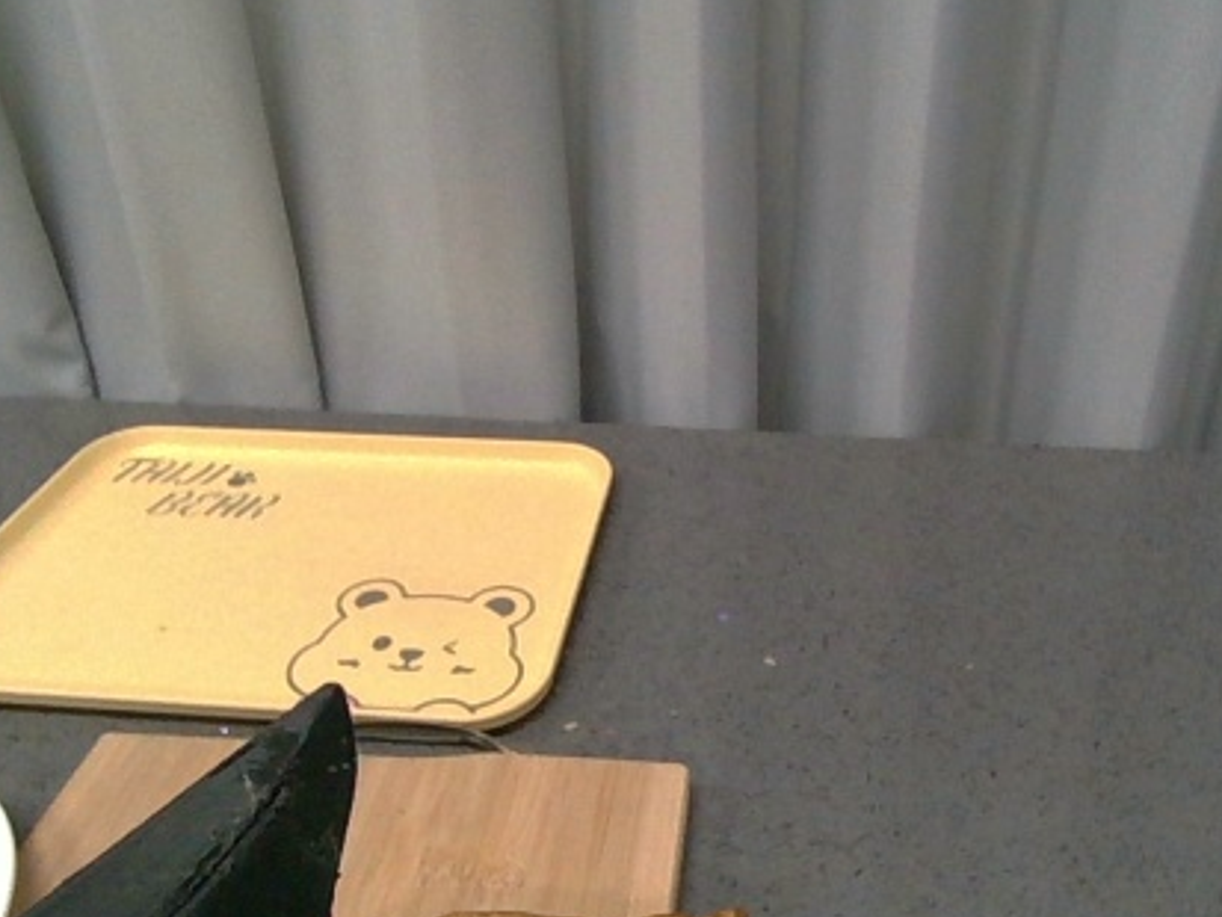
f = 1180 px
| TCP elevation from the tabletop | 0.280 m |
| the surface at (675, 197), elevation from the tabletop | 0.146 m |
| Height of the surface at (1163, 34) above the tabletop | 0.238 m |
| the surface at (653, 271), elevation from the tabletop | 0.099 m |
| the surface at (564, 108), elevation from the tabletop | 0.189 m |
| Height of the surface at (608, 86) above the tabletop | 0.205 m |
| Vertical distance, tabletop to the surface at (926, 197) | 0.149 m |
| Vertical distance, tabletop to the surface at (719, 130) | 0.184 m |
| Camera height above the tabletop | 0.349 m |
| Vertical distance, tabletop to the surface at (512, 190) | 0.151 m |
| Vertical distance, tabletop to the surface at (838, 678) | 0.000 m |
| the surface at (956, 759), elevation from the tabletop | 0.000 m |
